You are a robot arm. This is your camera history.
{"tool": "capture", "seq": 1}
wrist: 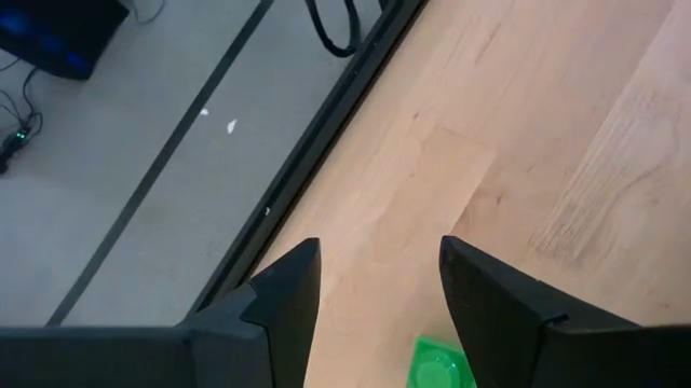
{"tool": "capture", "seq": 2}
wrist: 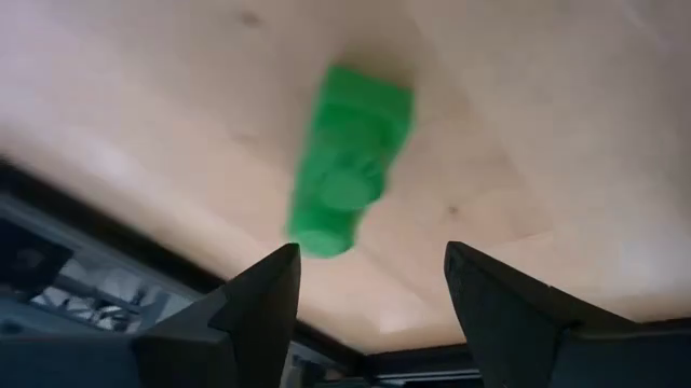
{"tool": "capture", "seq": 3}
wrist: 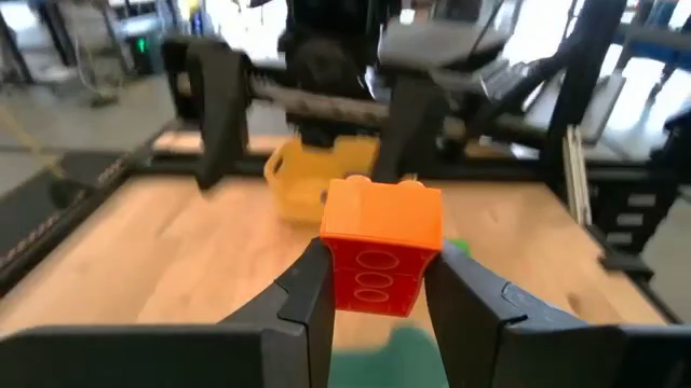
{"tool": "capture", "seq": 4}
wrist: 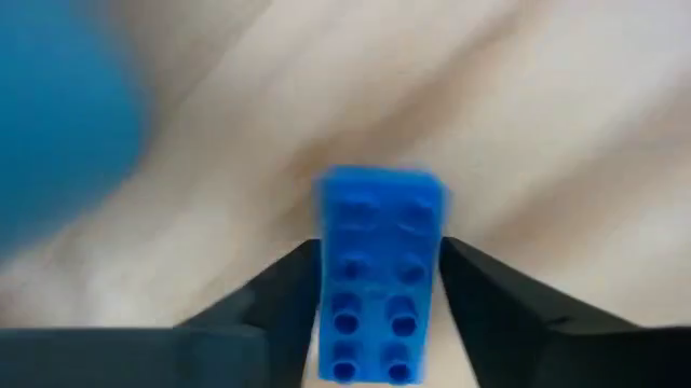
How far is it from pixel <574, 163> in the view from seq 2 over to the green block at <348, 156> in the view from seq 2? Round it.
9 cm
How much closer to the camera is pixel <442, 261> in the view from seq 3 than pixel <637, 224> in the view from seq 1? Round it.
12 cm
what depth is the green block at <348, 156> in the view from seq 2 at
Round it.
10 cm
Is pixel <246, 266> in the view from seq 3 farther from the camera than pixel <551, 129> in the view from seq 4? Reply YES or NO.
YES
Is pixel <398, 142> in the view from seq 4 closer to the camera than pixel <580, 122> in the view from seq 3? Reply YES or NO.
YES
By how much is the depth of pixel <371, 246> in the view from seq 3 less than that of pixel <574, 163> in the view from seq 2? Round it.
3 cm
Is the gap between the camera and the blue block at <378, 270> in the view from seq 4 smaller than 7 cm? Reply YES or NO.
NO
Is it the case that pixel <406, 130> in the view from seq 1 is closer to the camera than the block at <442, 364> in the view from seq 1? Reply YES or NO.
NO
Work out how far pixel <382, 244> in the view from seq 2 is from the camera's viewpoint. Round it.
18 cm
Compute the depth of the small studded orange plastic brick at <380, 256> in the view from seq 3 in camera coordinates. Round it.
10 cm
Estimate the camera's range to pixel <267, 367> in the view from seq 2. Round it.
7 cm
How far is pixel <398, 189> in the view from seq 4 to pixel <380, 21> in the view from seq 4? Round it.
5 cm
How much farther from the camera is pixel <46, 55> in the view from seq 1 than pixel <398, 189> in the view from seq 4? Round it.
152 cm
